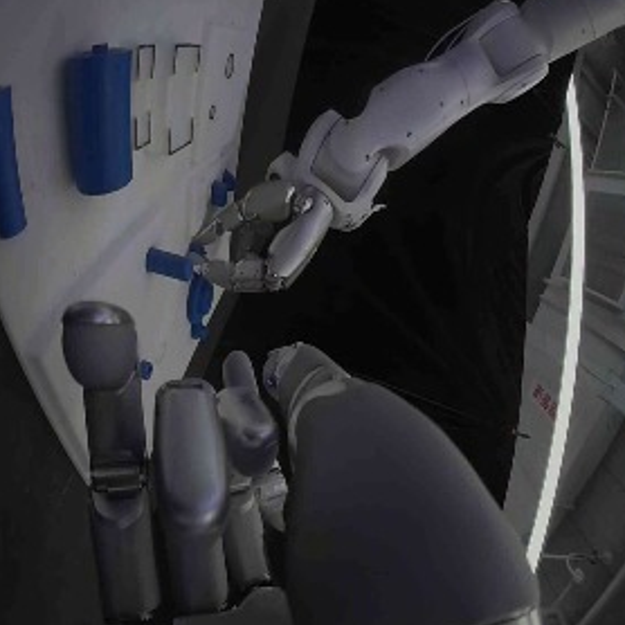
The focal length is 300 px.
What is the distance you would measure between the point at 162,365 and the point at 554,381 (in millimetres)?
3186

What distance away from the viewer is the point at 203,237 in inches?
13.44

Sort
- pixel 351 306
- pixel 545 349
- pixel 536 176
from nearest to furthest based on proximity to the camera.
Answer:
pixel 351 306, pixel 536 176, pixel 545 349

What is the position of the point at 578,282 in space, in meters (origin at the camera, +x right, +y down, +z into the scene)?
(1.575, -0.244, 1.415)

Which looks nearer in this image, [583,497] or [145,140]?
[145,140]

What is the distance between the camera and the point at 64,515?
156 mm

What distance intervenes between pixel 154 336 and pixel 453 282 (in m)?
1.024

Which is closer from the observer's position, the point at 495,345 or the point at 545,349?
the point at 495,345

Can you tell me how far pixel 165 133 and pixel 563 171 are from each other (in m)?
3.984

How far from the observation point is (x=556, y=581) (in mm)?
1678

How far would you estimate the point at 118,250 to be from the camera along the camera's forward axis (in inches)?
7.44

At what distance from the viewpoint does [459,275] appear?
1054 millimetres

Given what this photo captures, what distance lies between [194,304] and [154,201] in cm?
14.9

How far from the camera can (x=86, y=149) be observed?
122 mm

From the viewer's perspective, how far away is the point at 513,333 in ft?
3.470

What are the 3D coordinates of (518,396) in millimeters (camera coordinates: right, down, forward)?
(815, 230, 1011)

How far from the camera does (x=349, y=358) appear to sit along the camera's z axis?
95.8cm

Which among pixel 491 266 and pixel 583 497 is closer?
pixel 491 266

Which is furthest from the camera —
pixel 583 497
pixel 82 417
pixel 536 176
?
pixel 583 497

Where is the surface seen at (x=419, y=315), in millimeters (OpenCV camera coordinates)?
(364, 1, 1008)

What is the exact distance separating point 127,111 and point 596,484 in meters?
3.409

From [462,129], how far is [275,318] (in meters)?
0.992

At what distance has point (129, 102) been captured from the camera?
0.130 metres
